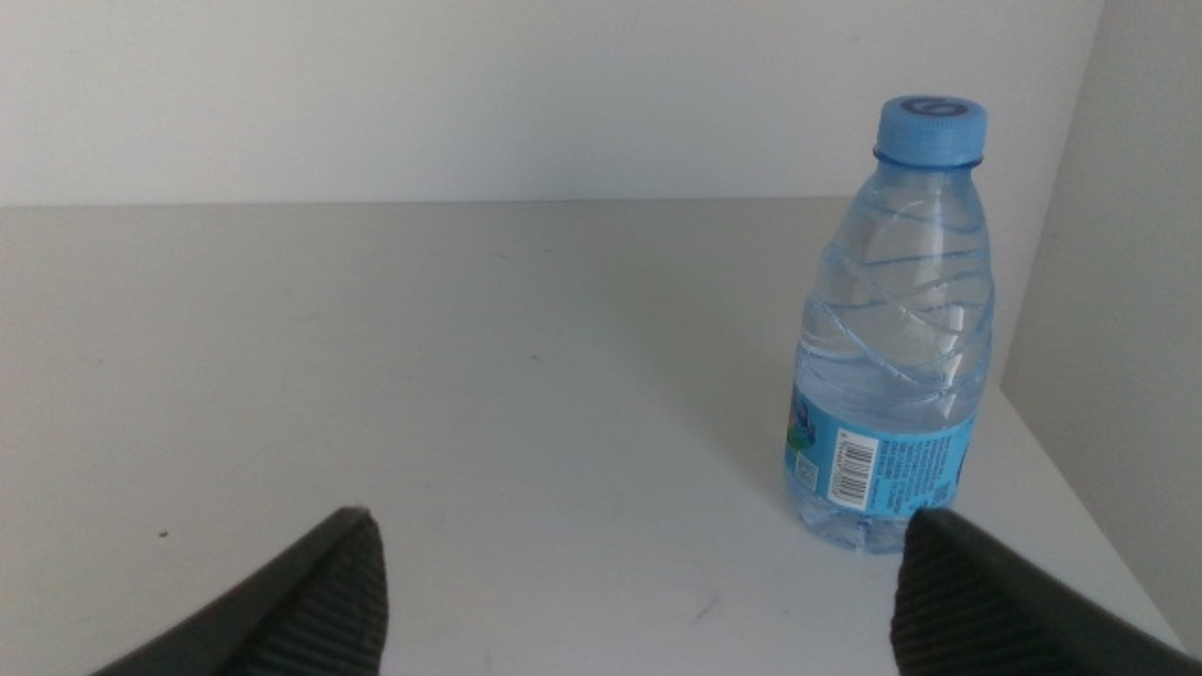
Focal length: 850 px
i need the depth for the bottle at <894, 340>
About 27.2 centimetres

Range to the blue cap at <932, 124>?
About 24.5 centimetres

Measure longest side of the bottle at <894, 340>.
About 16.3 centimetres

